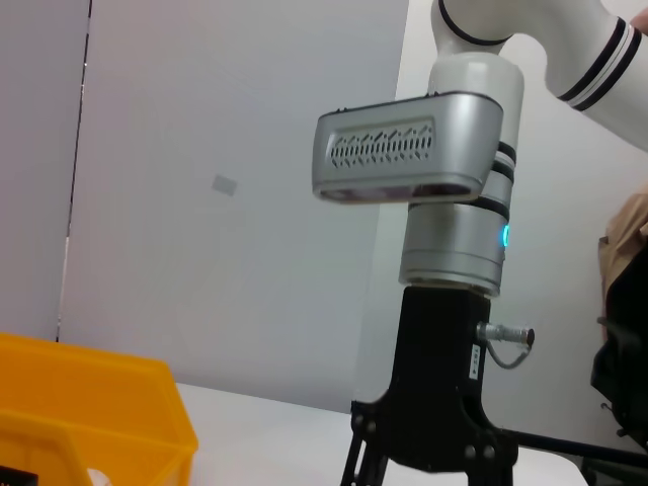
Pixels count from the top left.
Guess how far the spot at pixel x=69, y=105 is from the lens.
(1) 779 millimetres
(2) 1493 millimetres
(1)
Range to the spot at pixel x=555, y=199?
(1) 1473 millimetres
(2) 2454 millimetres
(2)
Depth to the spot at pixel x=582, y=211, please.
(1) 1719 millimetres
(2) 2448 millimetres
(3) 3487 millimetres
(2)
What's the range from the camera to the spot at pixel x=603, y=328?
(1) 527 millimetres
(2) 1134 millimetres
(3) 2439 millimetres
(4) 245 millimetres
(3)
